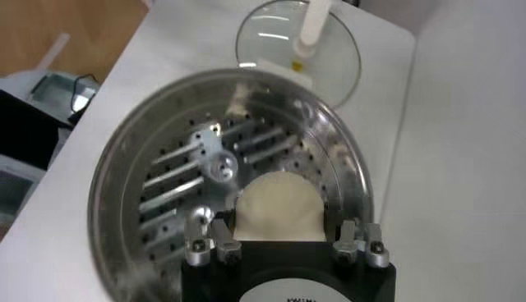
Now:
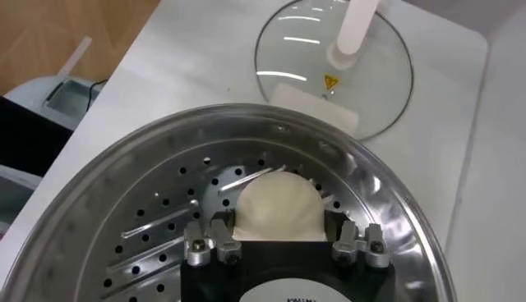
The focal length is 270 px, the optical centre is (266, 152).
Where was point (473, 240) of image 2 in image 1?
[403, 181]
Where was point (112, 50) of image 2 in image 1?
[91, 46]
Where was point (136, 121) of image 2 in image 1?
[140, 98]
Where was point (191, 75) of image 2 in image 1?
[184, 61]
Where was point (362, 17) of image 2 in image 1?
[318, 16]
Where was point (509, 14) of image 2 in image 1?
[429, 17]
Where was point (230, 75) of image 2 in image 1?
[216, 62]
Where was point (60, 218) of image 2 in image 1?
[121, 141]
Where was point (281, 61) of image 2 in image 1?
[257, 50]
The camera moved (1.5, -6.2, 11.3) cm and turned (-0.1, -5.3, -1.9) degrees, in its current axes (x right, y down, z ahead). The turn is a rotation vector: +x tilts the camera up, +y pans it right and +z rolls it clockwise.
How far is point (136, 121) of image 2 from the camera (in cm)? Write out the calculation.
In image 1: (140, 98)
Lens distortion: small
Without the rotation = (140, 98) rotated by (0.1, 5.3, 1.9) degrees = (171, 96)
Parallax in x = 171 - 136 = 35 px
Pixels from centre = 171 - 266 = -95 px
Depth = (focal length * move right - pixels from centre * move ahead) / parallax = (270 * 1.5 - (-95) * 11.3) / 35 = (405 - (-1073.5)) / 35 = 1478.5 / 35 = 42.2 cm
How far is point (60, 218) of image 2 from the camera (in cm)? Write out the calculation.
In image 1: (121, 141)
Lens distortion: small
Without the rotation = (121, 141) rotated by (0.1, 5.3, 1.9) degrees = (152, 137)
Parallax in x = 152 - 60 = 92 px
Pixels from centre = 152 - 266 = -114 px
Depth = (focal length * move right - pixels from centre * move ahead) / parallax = (270 * 1.5 - (-114) * 11.3) / 92 = (405 - (-1288.2)) / 92 = 1693.2 / 92 = 18.4 cm
